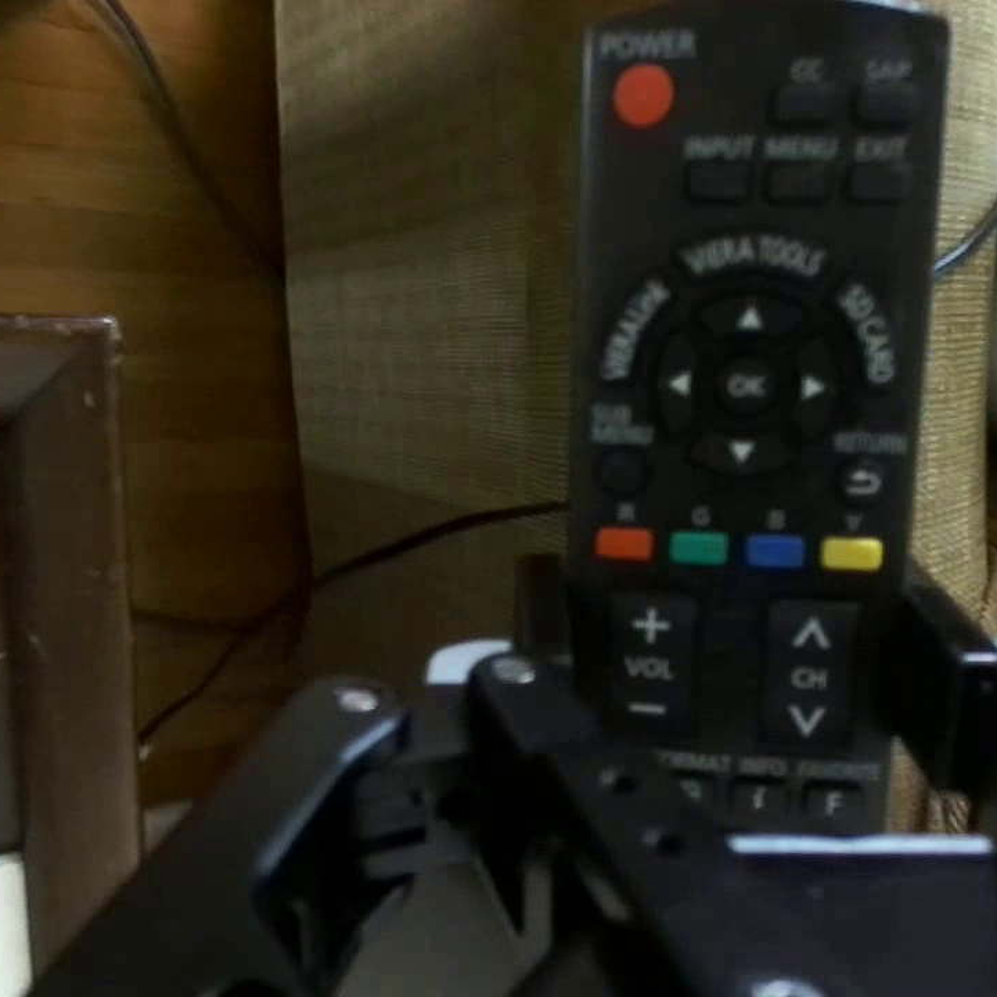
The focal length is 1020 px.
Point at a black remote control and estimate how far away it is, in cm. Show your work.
Position in the image: (763, 101)
Opposite edges: (573, 402), (917, 421)
Apparent span = sqrt((917 - 573)^2 + (421 - 402)^2) = 345 px
Actual span ≈ 4.7 cm
Distance = focal length * actual span / apparent span = 1020 * 4.7 / 345 = 13.9 cm
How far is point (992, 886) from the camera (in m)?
0.091
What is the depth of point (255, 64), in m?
0.968
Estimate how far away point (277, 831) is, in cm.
9.4
